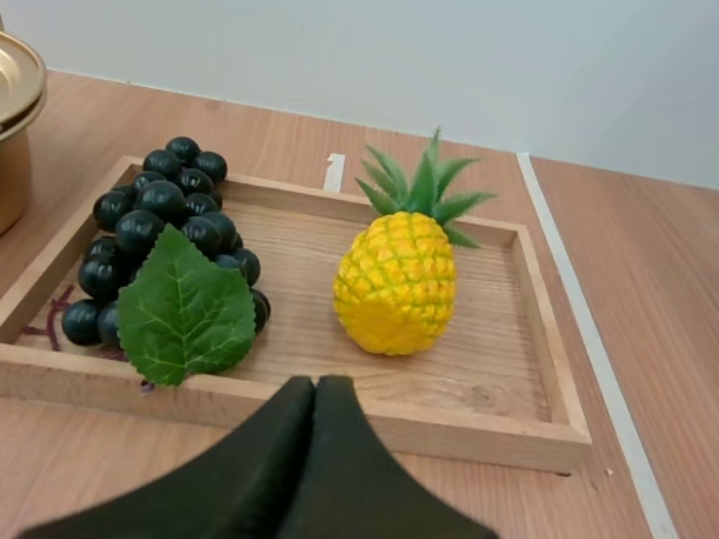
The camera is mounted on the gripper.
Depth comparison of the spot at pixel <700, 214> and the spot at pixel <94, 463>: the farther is the spot at pixel <700, 214>.
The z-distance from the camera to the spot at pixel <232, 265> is 0.240 m.
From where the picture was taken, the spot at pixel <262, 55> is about 0.441 m away.
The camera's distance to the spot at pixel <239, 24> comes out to 0.425 m.
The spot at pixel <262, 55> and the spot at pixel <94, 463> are 0.341 m apart.
